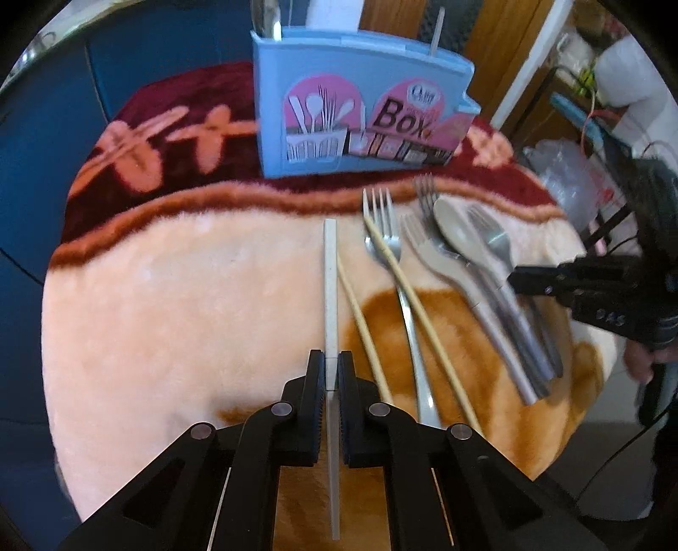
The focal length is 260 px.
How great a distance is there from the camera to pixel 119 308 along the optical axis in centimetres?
12.4

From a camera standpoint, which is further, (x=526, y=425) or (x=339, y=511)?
(x=526, y=425)

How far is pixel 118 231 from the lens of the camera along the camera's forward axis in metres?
0.143

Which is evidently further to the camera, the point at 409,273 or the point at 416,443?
the point at 409,273

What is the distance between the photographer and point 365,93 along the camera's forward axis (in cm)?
13.2

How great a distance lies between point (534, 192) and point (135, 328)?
1.398 feet

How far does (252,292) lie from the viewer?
0.143 meters

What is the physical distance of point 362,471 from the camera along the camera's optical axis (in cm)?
11.4

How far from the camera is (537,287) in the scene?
0.499ft

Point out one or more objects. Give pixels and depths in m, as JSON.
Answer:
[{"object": "flat pale-grey plastic chopstick", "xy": [329, 288], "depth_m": 0.149}]

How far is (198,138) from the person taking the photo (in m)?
0.191

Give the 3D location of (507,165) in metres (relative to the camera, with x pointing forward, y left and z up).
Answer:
(0.258, -0.228, 0.163)

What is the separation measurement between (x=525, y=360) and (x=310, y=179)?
0.693 feet

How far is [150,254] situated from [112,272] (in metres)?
0.034

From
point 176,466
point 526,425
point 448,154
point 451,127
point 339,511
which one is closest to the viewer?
point 176,466

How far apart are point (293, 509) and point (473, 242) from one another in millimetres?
211

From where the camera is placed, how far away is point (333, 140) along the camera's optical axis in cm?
16.5

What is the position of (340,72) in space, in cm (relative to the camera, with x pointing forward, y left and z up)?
(11.5, -0.4, 12.8)
